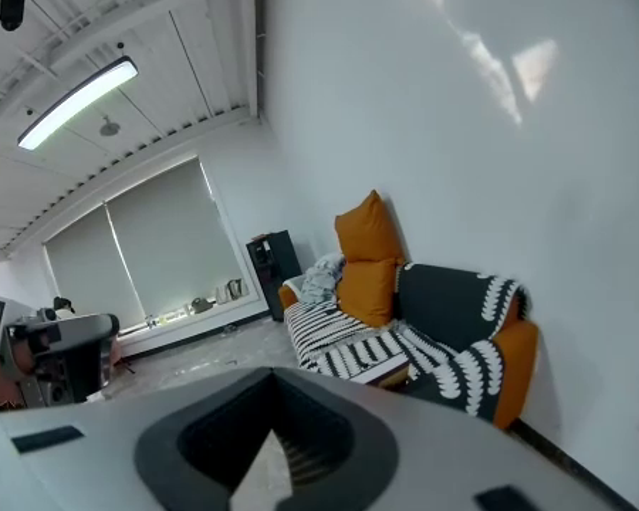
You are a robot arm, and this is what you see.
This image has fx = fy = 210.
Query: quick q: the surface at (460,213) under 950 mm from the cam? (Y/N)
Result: Y.
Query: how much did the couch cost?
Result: can't tell from a photo
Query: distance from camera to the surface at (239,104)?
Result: I'd say 2417 mm.
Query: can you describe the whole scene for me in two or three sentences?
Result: it's a tilted, wide-angle view of a room with white walls, a white ceiling and a big window with its grey shades down. an orange couch with black and white patterned covers and orange cushions sits against the wall on the right. part of the gripper, grey and black, fills the bottom of the picture.
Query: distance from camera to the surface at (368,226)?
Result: The depth is 1086 mm.
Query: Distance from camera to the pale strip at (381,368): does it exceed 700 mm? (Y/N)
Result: N.
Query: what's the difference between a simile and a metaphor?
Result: a simile compares things using words like "like" or "as", while a metaphor says one thing is another.
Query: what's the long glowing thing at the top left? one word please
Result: light
